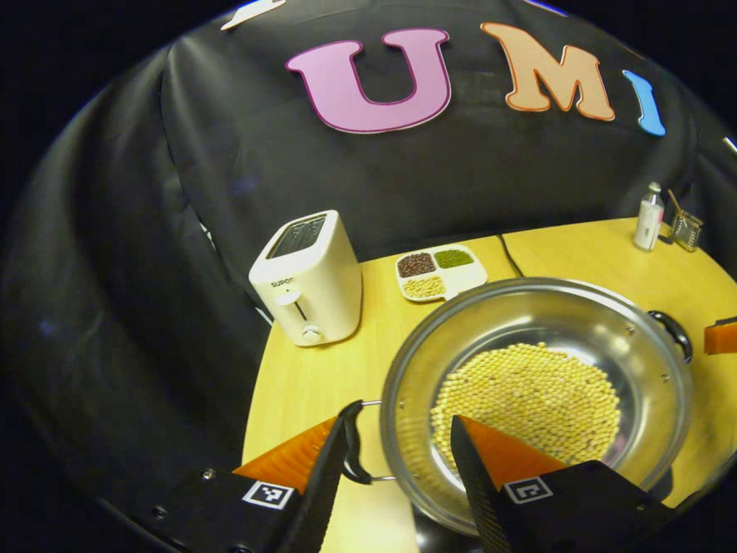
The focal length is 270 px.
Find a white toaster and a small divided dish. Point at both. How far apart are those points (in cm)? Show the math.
White toaster: pixel (305, 277), depth ≈ 31.6 cm
Small divided dish: pixel (439, 270), depth ≈ 48.0 cm
Gap in the image plane ≈ 19.5 cm
Depth gap = 48.0 - 31.6 = 16.4 cm
Total distance = √(gap in the image plane² + depth gap²) = √(19.5² + 16.4²) = 25.5 cm
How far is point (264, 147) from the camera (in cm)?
39.9
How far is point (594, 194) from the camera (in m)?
0.472
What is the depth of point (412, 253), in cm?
54.7
